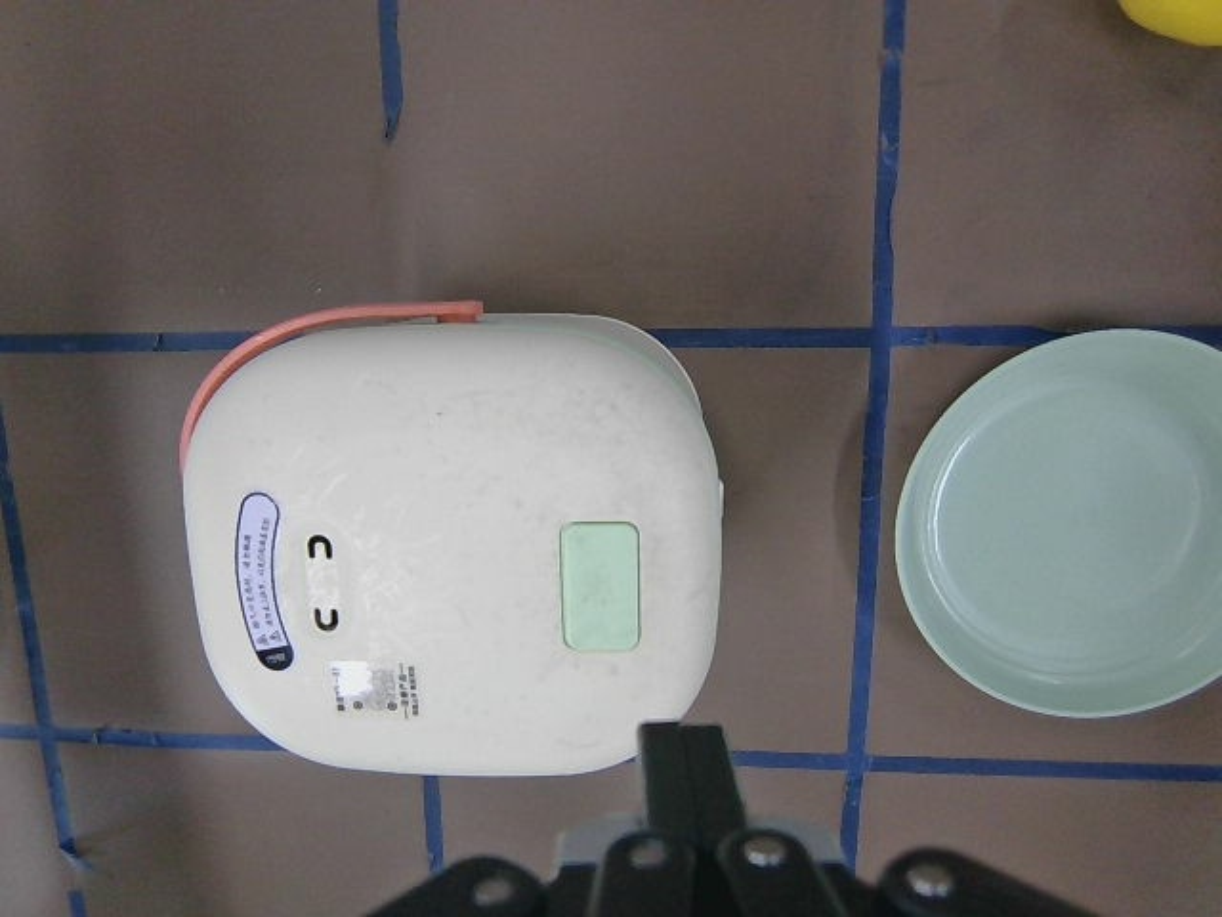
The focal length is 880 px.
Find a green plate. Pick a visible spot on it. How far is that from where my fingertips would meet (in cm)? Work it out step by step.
Where the fingertips would meet: pixel (682, 784), depth ≈ 16.0 cm
Green plate: pixel (1058, 526), depth ≈ 45.5 cm
Ahead = object depth - fingertip depth = 45.5 - 16.0 = 29.5 cm
Right of the fingertips ≈ 21.4 cm
Down from the fingertips ≈ -2.2 cm
Straight-line distance = √(ahead² + right² + down²) = √(29.5² + 21.4² + (-2.2)²) = 36.5 cm
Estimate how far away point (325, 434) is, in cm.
28.8
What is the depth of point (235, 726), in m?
0.53
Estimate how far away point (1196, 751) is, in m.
0.48
